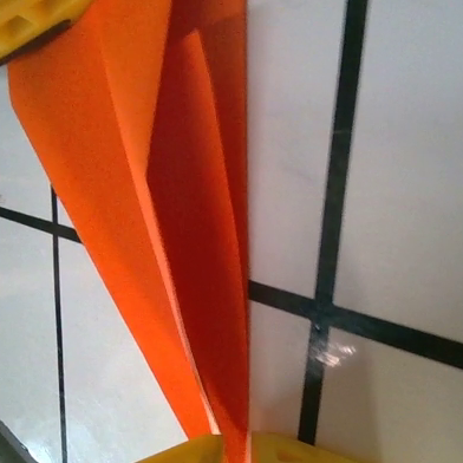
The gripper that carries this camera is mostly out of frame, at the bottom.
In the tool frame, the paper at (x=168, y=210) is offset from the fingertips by 1 cm left, 4 cm up and 3 cm forward.
